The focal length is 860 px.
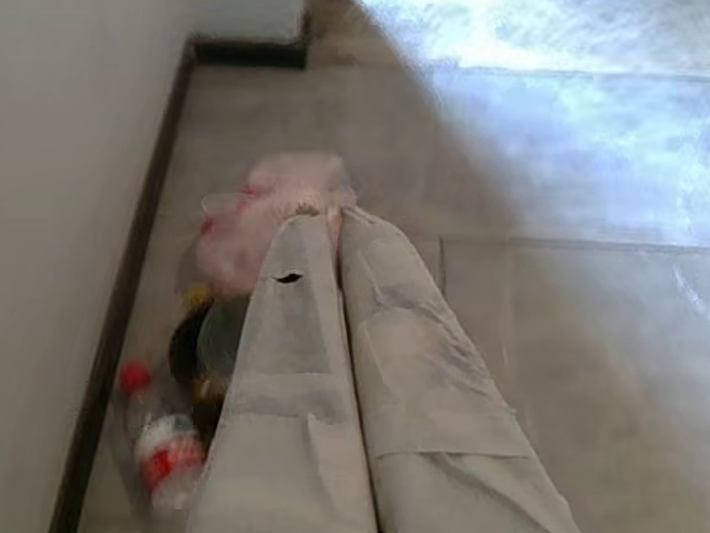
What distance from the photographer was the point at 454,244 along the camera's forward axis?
1.08 metres

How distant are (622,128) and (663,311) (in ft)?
1.13

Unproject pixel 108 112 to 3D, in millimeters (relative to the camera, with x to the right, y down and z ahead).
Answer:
(-258, -160, 874)

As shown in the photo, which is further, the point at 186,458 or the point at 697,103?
the point at 697,103

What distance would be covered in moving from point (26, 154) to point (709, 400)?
72.5 cm

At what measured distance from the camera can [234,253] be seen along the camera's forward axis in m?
0.93

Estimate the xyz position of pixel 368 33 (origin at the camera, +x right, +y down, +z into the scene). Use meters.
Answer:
(0.018, -0.378, 1.415)

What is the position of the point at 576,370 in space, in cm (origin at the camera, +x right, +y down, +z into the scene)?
(23.5, 11.3, 95.6)

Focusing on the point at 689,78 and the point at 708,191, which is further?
the point at 689,78

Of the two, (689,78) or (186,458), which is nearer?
(186,458)

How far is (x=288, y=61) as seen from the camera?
52.21 inches

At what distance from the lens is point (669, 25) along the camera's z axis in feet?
4.80

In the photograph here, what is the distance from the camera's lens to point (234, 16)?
1.28 meters

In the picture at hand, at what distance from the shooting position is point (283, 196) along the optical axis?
0.97m

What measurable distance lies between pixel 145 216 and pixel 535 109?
0.59 m

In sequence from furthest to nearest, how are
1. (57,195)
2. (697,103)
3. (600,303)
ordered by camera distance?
(697,103), (600,303), (57,195)

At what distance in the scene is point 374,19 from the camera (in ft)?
4.73

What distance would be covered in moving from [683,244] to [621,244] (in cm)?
7.5

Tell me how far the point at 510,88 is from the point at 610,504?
2.244 feet

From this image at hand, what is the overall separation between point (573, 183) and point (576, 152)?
0.231 feet

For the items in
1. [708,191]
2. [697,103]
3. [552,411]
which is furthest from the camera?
[697,103]

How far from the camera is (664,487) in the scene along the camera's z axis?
862 mm

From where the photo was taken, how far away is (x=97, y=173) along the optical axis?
0.84 meters
